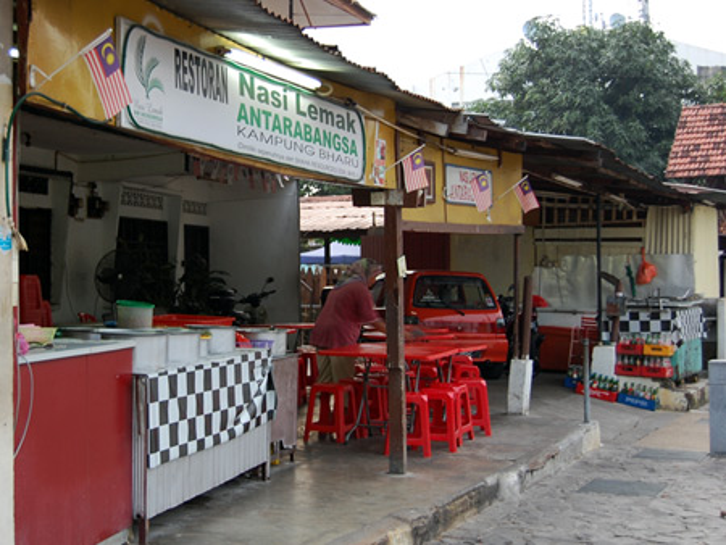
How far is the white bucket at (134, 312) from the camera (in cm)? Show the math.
Opposite edges: (115, 314), (153, 314)
Real size ~ 25.8 cm
Size in the image = 153 - 115 = 38 px
Focal length ~ 860 px
Distance from the camera = focal length * real size / size in the image = 860 * 25.8 / 38 = 583.9 cm
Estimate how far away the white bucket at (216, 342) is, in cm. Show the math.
Opposite edges: (192, 328), (235, 328)
Real size ~ 31.8 cm
Size in the image = 235 - 192 = 43 px
Distance from the camera = focal length * real size / size in the image = 860 * 31.8 / 43 = 636.0 cm
